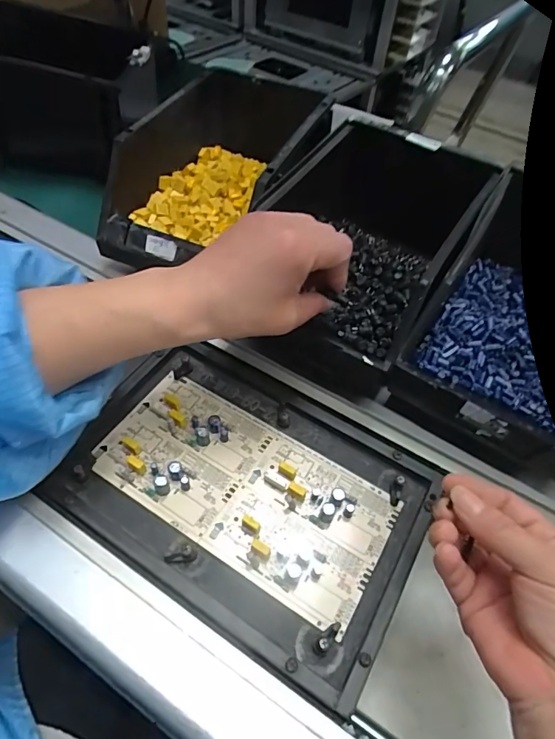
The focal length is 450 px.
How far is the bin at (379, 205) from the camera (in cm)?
39.6
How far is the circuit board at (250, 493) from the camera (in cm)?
32.8
